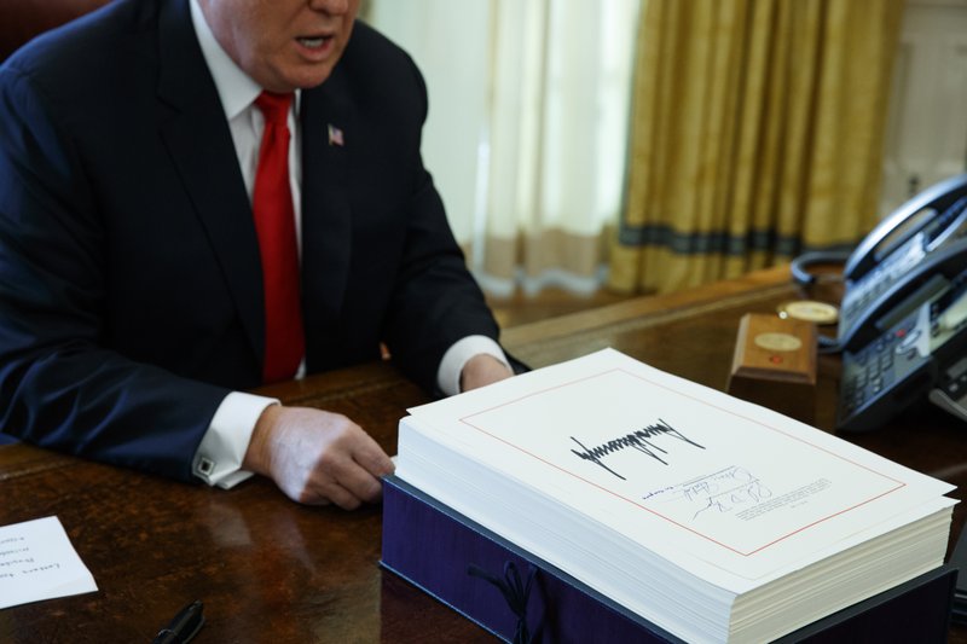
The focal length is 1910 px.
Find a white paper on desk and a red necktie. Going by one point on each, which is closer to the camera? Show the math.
White paper on desk: at (683, 465), depth ≈ 144.8 cm
Red necktie: at (278, 242), depth ≈ 204.7 cm
Comparison: 144.8 < 204.7
Closer to the camera: white paper on desk
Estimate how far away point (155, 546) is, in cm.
157.2
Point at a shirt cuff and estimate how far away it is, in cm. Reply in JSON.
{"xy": [229, 440], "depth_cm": 170.9}
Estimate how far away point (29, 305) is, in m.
1.862
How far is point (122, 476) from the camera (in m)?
1.704
